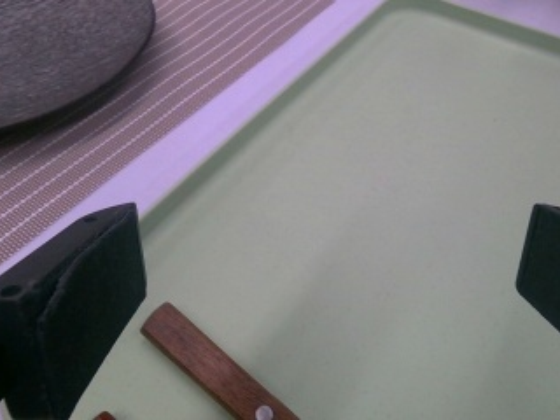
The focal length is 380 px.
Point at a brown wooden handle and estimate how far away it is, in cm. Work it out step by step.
Position in the image: (210, 371)
Endpoints: (204, 388), (231, 359)
Apparent span = sqrt((231 - 204)^2 + (388 - 359)^2) = 40 px
True span ≈ 1.5 cm
Distance = focal length * true span / apparent span = 380 * 1.5 / 40 = 14.2 cm
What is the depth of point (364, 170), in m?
0.218
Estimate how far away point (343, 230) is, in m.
0.196
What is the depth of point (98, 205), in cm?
20.5
